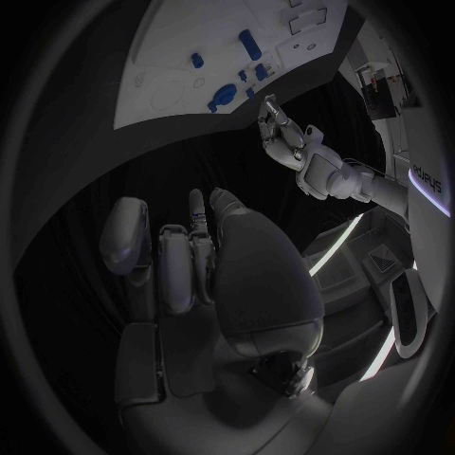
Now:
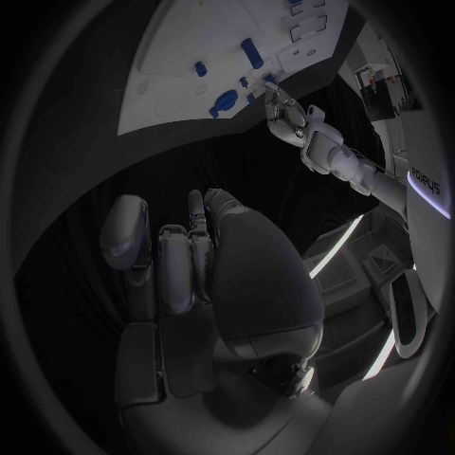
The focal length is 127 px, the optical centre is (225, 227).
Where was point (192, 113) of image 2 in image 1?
[190, 107]
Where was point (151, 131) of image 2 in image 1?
[148, 125]
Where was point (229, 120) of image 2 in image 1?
[228, 115]
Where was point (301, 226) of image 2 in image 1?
[301, 223]
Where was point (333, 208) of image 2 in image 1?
[333, 206]
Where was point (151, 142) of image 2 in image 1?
[148, 137]
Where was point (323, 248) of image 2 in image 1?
[323, 247]
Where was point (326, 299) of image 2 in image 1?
[325, 297]
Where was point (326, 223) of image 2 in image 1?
[326, 221]
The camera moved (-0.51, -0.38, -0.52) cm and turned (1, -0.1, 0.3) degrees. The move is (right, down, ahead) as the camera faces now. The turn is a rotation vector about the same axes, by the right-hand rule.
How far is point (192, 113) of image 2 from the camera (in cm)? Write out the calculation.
In image 1: (190, 107)
Lens distortion: too large to triangulate
Depth by eye ≈ 25.0 cm
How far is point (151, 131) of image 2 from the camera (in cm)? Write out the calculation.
In image 1: (148, 125)
Lens distortion: too large to triangulate
Depth by eye ≈ 22.2 cm
